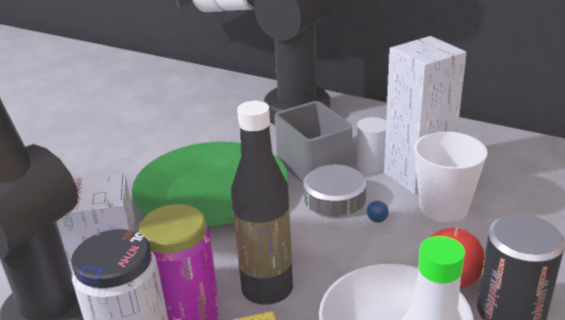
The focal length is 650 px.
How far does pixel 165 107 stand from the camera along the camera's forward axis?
3.776 feet

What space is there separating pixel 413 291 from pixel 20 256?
0.406 meters

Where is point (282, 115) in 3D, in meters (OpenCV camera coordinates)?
(0.001, -0.065, 0.955)

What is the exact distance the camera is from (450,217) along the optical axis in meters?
0.827

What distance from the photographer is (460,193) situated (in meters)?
0.801

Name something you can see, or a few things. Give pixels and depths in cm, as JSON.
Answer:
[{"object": "cylinder", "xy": [371, 144], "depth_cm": 91.8}, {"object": "box", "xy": [420, 101], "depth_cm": 81.7}, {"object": "can", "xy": [335, 191], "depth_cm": 84.4}, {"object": "cup", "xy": [447, 183], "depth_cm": 79.1}]

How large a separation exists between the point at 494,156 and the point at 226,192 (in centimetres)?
40.7

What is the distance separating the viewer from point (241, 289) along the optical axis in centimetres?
74.1

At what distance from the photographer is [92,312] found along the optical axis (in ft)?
1.901

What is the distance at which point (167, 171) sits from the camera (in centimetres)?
95.0

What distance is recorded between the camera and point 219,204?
0.885 metres

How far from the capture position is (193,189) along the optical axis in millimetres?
919

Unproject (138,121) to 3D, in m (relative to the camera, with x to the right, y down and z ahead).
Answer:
(-0.244, -0.065, 1.111)
